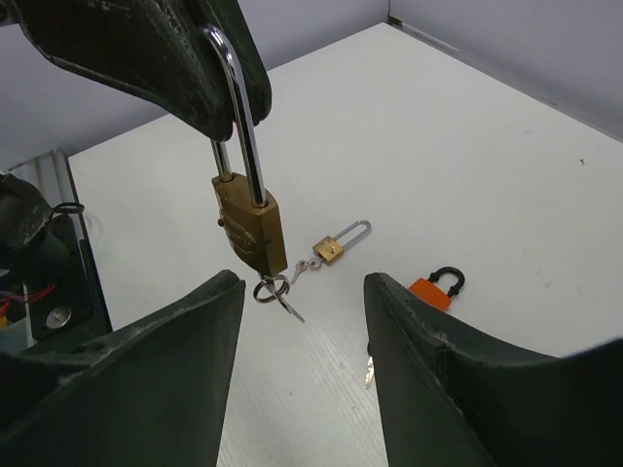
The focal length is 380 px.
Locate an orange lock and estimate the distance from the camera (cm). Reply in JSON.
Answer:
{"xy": [431, 289], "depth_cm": 40.5}

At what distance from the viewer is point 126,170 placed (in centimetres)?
62.9

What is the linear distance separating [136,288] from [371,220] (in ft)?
1.017

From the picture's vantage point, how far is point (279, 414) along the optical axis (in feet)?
1.196

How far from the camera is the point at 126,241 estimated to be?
52.9 centimetres

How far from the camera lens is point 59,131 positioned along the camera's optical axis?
2.215 feet

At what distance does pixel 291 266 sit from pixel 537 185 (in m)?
0.338

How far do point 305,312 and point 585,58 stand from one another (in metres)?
0.548

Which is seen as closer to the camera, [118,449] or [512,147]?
[118,449]

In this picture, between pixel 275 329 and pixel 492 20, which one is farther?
pixel 492 20

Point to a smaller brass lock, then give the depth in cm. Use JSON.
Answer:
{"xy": [331, 250], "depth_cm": 46.3}

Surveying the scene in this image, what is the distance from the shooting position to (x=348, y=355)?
0.391m

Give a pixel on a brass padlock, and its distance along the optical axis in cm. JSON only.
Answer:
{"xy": [251, 229], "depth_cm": 11.9}

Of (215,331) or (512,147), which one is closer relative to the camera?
(215,331)

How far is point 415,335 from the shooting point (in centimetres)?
8.4

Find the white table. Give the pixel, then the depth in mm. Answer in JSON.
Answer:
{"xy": [467, 146], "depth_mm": 559}

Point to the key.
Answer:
[275, 291]

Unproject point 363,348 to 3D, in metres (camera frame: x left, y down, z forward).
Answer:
(-0.056, 0.122, 0.394)

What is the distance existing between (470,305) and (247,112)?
37.6 centimetres

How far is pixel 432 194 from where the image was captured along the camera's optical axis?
51.1 centimetres

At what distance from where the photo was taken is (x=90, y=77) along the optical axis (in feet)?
0.394

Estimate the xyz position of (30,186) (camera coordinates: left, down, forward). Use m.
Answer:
(0.319, -0.051, 0.433)
